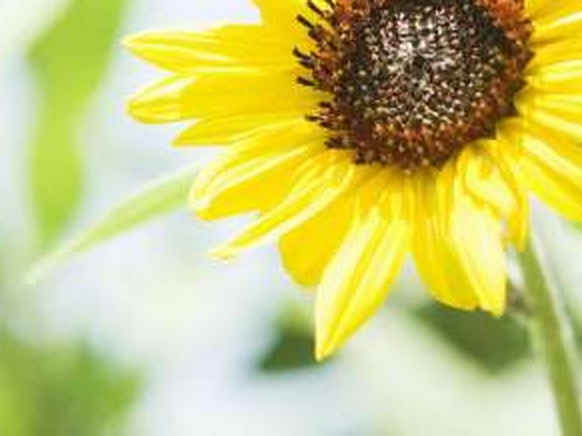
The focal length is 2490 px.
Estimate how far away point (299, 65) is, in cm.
39.6
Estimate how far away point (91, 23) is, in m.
0.592
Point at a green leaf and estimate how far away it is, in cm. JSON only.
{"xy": [81, 69], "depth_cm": 59.8}
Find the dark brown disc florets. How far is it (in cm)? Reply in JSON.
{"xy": [417, 49], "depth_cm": 42.3}
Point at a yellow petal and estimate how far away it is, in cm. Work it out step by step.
Pixel: (221, 97)
Edge pixels: (129, 103), (315, 91)
Span in the image = sqrt((315 - 129)^2 + (103 - 91)^2) = 186 px
True span ≈ 2.9 cm
Depth = focal length * true span / span in the image = 2490 * 2.9 / 186 = 38.8 cm
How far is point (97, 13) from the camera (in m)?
0.592
